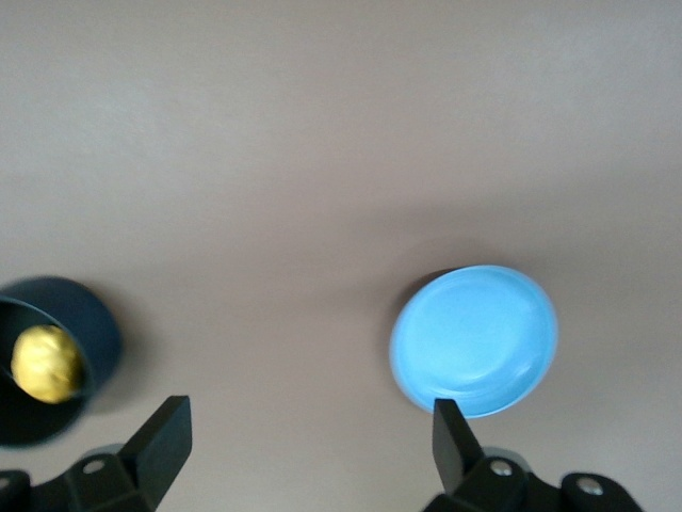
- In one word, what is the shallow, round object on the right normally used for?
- Serving
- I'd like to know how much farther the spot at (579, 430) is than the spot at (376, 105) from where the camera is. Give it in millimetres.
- The spot at (579, 430) is farther by 114 millimeters.
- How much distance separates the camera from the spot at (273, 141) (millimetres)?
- The spot at (273, 141) sits about 447 millimeters away.
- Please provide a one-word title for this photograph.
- Tableware
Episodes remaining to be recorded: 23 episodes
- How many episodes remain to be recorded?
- 23 episodes
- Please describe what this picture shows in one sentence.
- Two black gripper fingers are positioned over a pale surface that holds a light blue dish and a dark blue container with a gold-coloured, rounded object inside.
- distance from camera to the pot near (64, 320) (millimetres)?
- Maybe 406 millimeters.
